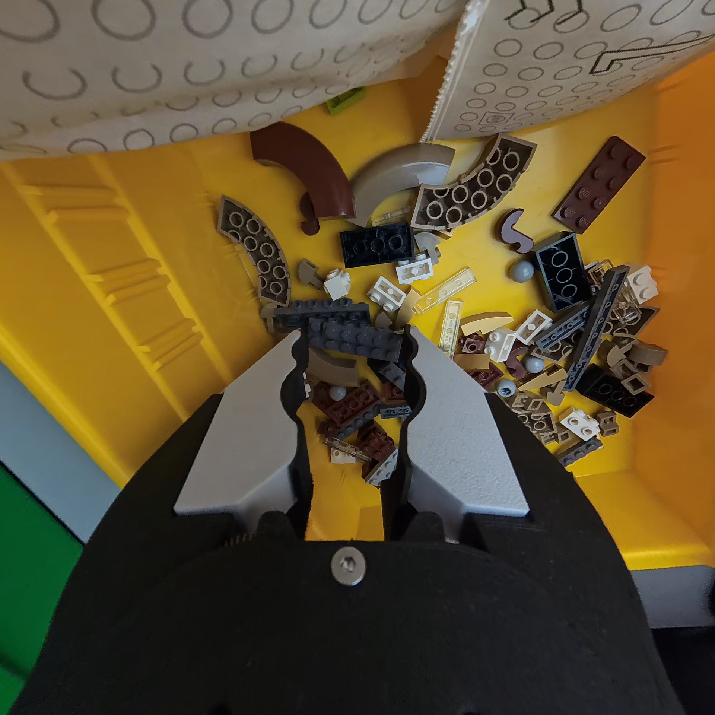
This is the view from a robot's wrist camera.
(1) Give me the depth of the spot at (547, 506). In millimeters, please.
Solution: 62 mm
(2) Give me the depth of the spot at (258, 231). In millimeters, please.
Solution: 137 mm
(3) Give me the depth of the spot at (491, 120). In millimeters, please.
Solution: 102 mm
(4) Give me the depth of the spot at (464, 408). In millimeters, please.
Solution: 87 mm
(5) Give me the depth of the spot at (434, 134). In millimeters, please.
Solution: 118 mm
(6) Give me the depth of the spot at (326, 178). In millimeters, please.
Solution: 122 mm
